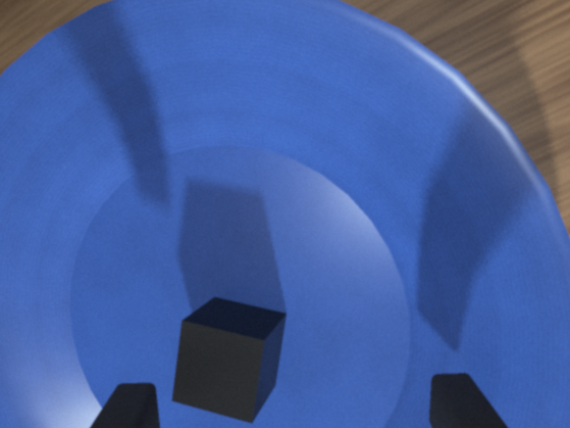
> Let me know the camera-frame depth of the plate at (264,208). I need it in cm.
~15.4 cm.
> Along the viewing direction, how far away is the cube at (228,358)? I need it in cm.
~13.7 cm.
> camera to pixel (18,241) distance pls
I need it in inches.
~6.6 in.
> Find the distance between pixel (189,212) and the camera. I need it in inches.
~6.3 in.
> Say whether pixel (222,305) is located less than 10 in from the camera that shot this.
Yes.
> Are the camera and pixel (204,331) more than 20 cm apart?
No.
